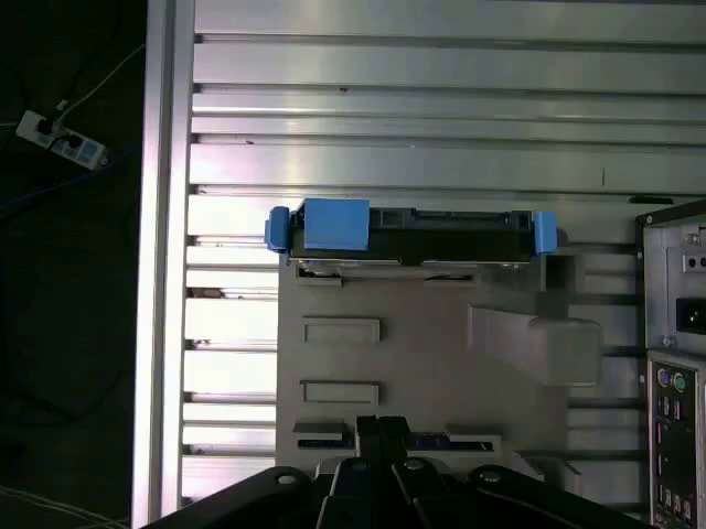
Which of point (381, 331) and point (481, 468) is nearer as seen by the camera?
point (481, 468)

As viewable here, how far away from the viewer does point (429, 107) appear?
337 millimetres

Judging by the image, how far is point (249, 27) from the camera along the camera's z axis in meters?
0.337

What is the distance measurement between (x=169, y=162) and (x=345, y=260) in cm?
22.4

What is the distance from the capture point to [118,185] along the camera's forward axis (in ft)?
3.762

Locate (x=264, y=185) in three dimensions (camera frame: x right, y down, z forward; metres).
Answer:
(-0.066, -0.064, 0.335)

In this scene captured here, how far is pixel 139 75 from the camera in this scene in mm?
1158

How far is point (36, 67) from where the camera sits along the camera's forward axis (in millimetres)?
1156

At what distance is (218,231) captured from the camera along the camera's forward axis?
33.3cm

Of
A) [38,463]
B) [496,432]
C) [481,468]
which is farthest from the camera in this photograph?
[38,463]

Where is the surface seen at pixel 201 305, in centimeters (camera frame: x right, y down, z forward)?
(-11.3, 2.8, 33.1)

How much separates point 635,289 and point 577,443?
125 millimetres

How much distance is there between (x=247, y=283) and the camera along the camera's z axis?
0.332m

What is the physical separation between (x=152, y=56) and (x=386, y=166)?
0.653ft

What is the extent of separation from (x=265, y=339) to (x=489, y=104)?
24.9 cm

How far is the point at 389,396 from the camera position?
32.0 cm

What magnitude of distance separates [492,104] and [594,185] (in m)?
0.100

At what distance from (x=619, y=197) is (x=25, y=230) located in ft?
4.360

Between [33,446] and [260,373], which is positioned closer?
[260,373]

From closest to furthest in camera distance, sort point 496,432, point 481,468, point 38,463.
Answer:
point 481,468 → point 496,432 → point 38,463

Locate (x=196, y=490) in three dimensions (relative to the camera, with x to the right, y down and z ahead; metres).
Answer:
(-0.115, 0.166, 0.325)

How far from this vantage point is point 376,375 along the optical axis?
32.0 centimetres
